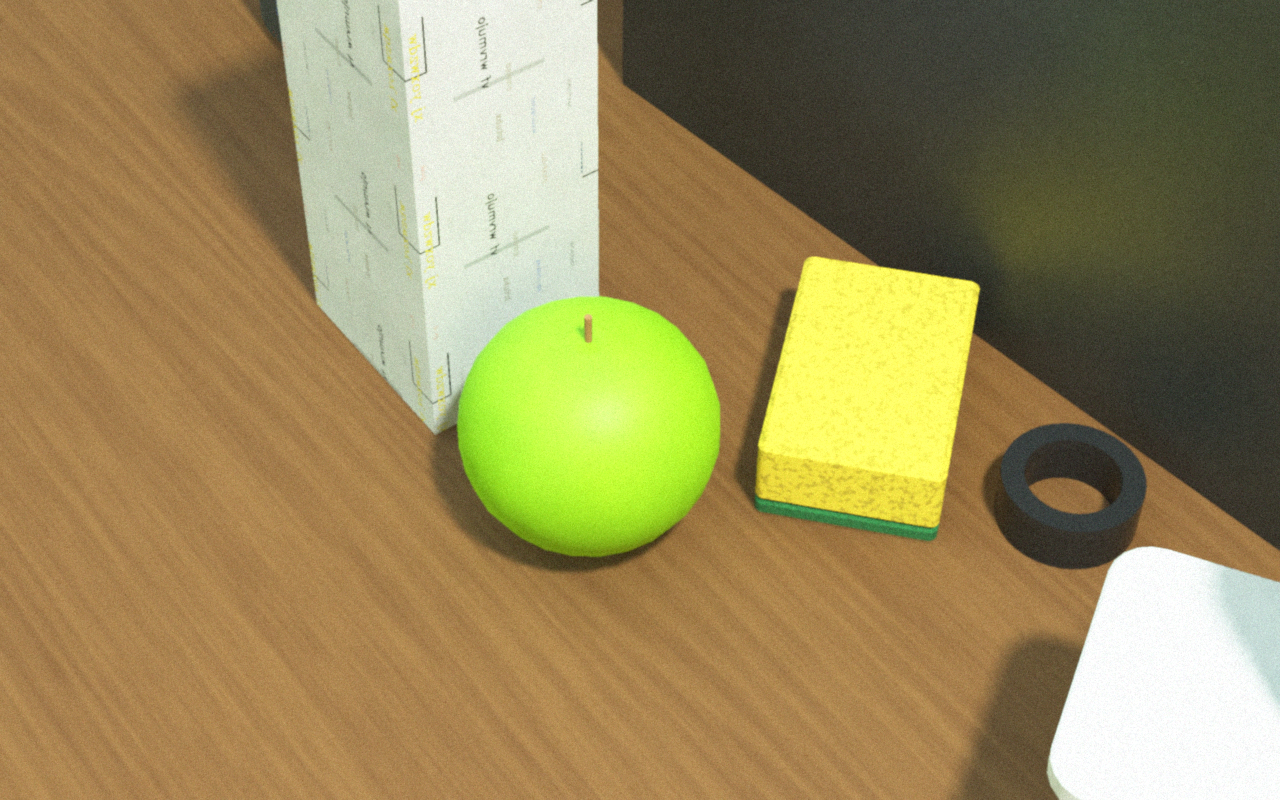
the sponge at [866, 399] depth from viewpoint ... 0.740 metres
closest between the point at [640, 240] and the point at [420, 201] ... the point at [420, 201]
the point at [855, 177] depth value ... 0.815 metres
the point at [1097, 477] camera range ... 0.754 metres
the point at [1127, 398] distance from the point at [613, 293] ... 0.188 metres
